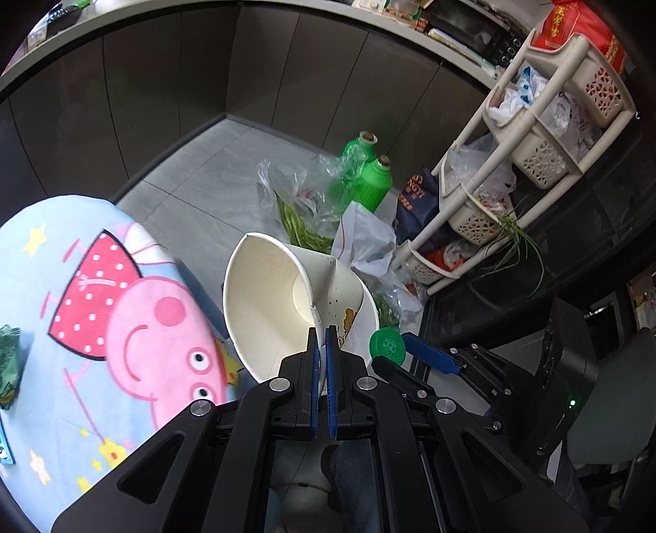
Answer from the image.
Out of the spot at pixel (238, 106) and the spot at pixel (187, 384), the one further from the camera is the spot at pixel (238, 106).
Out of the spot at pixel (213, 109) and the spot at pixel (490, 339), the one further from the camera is the spot at pixel (213, 109).
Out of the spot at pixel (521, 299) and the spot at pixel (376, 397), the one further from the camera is the spot at pixel (521, 299).
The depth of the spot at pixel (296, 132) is 114.7 cm.
